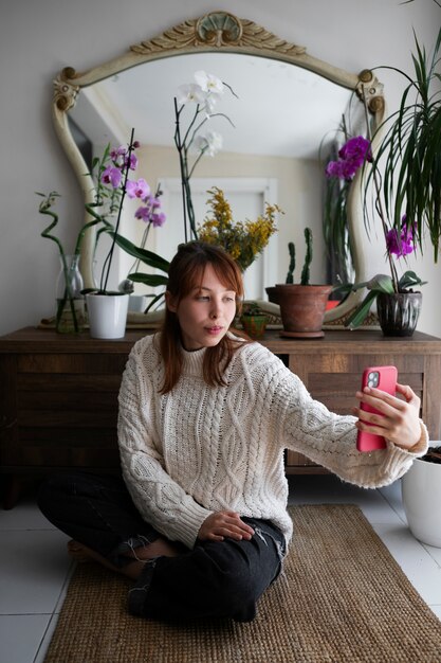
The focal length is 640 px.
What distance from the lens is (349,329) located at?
2.56 metres

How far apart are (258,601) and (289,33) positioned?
2053 millimetres

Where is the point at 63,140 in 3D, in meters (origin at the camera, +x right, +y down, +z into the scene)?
(-0.61, -0.74, 2.50)

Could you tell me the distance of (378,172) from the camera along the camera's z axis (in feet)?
7.71

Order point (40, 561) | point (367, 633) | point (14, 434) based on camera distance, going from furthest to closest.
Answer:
point (14, 434) > point (40, 561) > point (367, 633)

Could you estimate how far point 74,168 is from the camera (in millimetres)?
2520

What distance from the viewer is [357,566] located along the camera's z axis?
1.82 m

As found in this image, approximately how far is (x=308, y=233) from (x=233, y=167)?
15.7 inches

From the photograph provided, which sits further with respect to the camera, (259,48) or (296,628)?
(259,48)

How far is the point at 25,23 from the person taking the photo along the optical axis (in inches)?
98.7

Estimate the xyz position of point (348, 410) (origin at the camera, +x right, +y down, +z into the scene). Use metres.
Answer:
(0.44, 0.27, 2.21)

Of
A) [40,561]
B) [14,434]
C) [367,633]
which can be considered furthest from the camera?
[14,434]

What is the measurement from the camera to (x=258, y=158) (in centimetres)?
250

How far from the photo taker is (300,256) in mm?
2545

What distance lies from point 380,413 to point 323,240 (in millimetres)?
1427

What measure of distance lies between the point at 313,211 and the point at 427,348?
2.40ft

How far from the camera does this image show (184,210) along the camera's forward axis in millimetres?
2521

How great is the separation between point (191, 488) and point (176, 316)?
17.8 inches

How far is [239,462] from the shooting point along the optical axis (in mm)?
1610

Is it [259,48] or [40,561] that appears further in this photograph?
[259,48]

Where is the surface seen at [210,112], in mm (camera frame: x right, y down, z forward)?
(-37, -841, 2480)

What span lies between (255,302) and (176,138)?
71 cm

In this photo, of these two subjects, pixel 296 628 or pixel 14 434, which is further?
pixel 14 434
